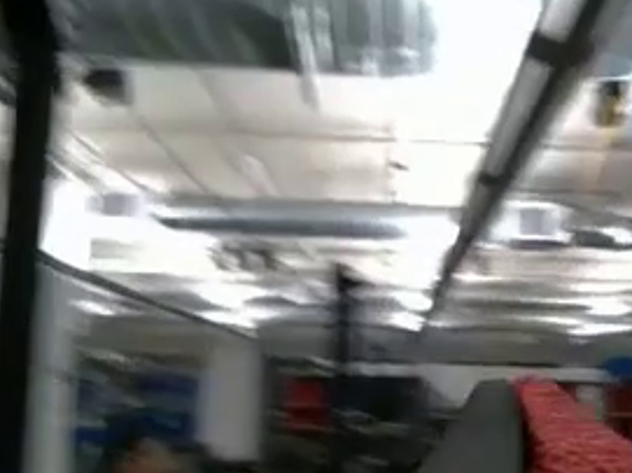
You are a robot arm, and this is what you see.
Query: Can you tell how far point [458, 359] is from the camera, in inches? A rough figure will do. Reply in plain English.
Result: From the viewpoint of this photo, point [458, 359] is 177 in away.
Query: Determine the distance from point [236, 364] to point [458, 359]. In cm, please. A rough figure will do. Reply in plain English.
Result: Going straight from point [236, 364] to point [458, 359] covers 132 cm.
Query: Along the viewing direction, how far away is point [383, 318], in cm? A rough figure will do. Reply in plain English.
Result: Along the camera's viewing axis, point [383, 318] is 457 cm out.
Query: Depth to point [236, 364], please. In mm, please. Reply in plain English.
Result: The distance between the lens and point [236, 364] is 4516 mm.
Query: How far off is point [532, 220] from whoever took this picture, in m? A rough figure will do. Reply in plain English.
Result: The range from the camera to point [532, 220] is 4.16 m.
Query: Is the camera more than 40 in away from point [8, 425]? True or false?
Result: false
